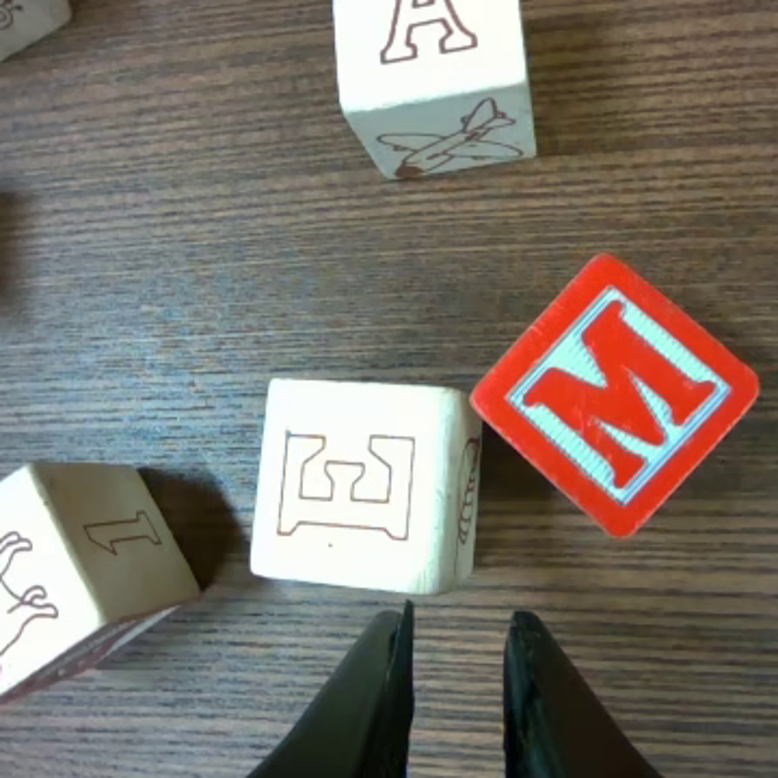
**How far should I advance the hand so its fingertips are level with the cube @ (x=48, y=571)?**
To be level with the cube @ (x=48, y=571), the gripper must still advance 0.6 in.

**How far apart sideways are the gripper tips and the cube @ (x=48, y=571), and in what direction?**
Seen from the wrist camera, the cube @ (x=48, y=571) is offset from the fingertips by 2.6 in left.

